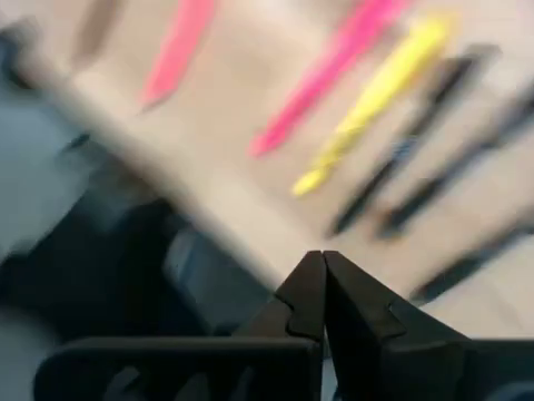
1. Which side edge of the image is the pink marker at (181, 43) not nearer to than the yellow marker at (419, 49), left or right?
right
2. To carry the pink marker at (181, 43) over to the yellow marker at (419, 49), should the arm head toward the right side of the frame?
yes
